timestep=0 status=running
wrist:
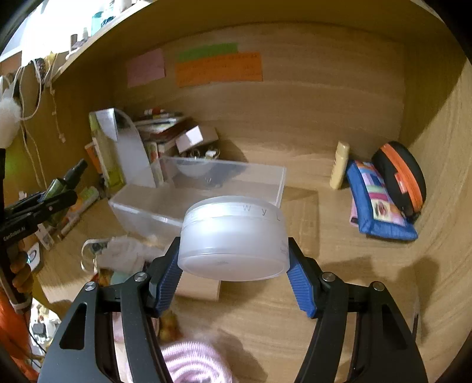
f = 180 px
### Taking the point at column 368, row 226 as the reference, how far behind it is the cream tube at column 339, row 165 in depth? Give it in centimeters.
10.8 cm

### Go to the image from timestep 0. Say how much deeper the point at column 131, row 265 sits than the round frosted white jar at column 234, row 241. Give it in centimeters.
12.5 cm

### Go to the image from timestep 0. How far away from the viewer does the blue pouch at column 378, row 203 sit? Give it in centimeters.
21.4 cm

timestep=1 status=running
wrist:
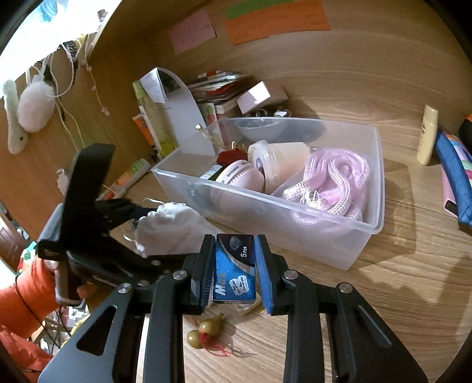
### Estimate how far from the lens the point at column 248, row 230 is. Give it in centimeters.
19.5 cm

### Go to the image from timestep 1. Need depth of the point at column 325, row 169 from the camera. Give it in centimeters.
16.5 cm

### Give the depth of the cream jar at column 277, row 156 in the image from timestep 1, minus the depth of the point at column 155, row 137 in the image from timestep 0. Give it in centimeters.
-15.9 cm

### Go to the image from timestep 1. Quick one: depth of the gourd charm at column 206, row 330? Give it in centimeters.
12.0 cm

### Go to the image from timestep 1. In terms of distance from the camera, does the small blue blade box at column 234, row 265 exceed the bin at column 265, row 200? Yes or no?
no

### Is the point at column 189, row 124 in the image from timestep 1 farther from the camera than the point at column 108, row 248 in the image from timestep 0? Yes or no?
yes

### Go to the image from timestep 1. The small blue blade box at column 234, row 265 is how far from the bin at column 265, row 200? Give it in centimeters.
5.1 cm

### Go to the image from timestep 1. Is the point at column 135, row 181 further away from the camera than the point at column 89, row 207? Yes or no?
yes

